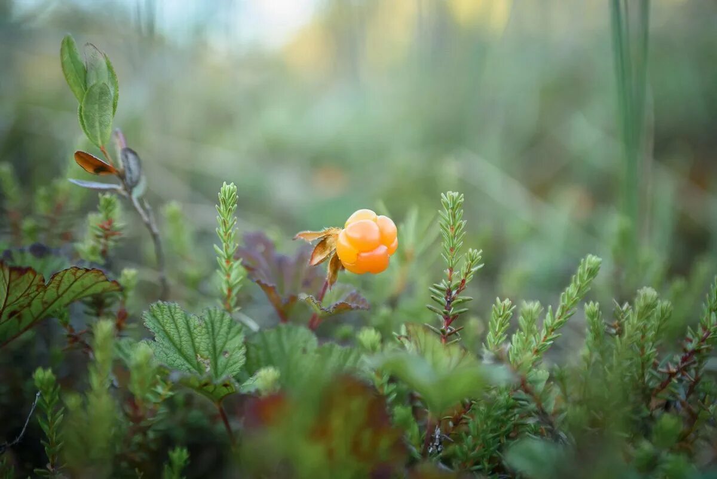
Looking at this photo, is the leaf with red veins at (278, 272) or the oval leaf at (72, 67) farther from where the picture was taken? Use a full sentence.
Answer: Checking the leaf with red veins at (278, 272) against the oval leaf at (72, 67), the farther from the camera turns out to be the leaf with red veins.
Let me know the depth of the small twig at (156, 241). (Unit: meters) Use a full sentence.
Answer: The small twig at (156, 241) appears at a camera distance of 0.212 m.
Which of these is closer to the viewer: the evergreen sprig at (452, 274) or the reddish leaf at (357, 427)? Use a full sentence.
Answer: Of the evergreen sprig at (452, 274) and the reddish leaf at (357, 427), nearest the camera position is the reddish leaf.
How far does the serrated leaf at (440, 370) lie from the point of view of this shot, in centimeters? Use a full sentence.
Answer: The range from the camera to the serrated leaf at (440, 370) is 14.5 cm.
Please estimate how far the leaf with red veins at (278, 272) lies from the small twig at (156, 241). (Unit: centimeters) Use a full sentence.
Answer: The straight-line distance between the leaf with red veins at (278, 272) and the small twig at (156, 241) is 4.6 cm.
